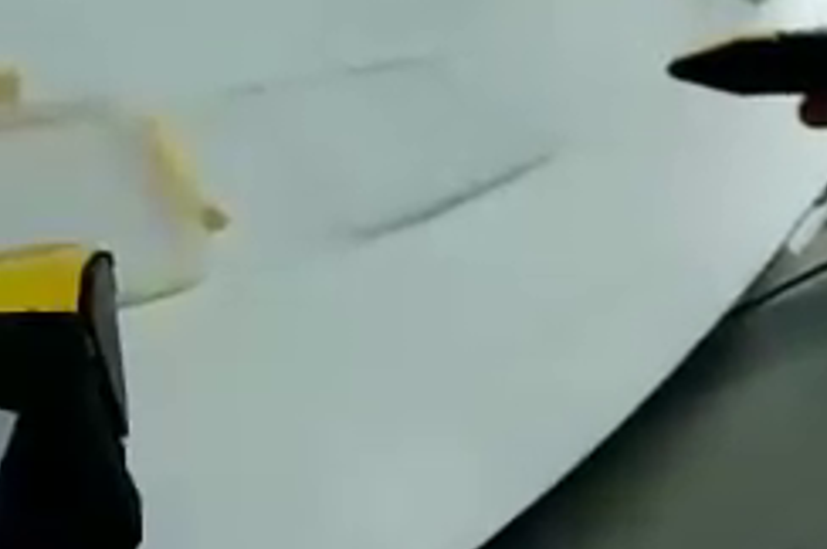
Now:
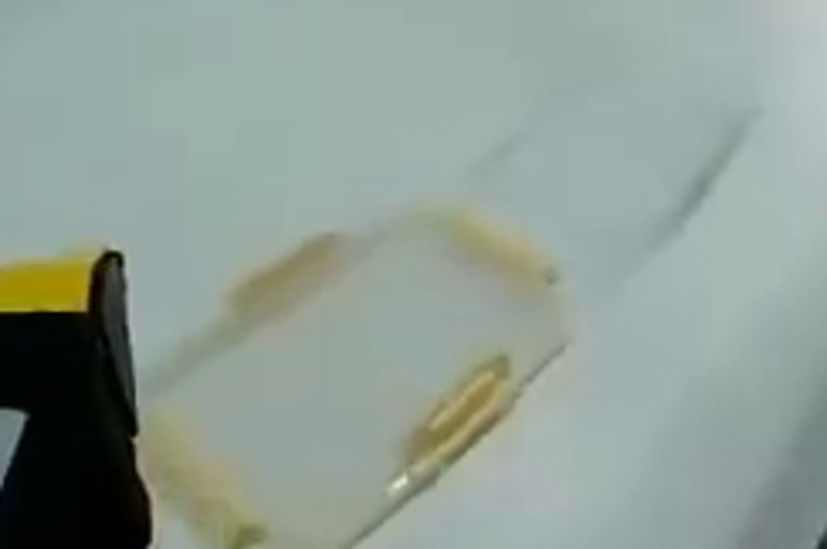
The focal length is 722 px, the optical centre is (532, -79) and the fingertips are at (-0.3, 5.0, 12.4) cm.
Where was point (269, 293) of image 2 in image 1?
out of view
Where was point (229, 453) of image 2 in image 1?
out of view
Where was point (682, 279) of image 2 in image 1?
[372, 279]
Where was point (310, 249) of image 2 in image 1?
out of view
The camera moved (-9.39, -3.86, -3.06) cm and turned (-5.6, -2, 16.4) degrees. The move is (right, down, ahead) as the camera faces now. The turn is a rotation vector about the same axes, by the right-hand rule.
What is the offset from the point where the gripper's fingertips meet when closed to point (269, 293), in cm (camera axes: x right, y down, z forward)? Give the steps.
In image 1: out of view, so can't triangulate
Depth ≈ 26.7 cm
Right of the camera ≈ -11.4 cm
Down from the camera ≈ 16.1 cm
Offset = (right, down, depth) − fingertips = (-11.4, 16.1, 26.7) − (-0.3, 5.0, 12.4) = (-11.1, 11.1, 14.3) cm
Would closing now pinch that exact spot? no
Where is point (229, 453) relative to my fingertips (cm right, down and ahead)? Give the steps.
In image 1: out of view, so can't triangulate
Depth ≈ 19.8 cm
Right of the camera ≈ -11.4 cm
Down from the camera ≈ 20.1 cm
Offset = (right, down, depth) − fingertips = (-11.4, 20.1, 19.8) − (-0.3, 5.0, 12.4) = (-11.1, 15.1, 7.4) cm
Would closing now pinch that exact spot? no
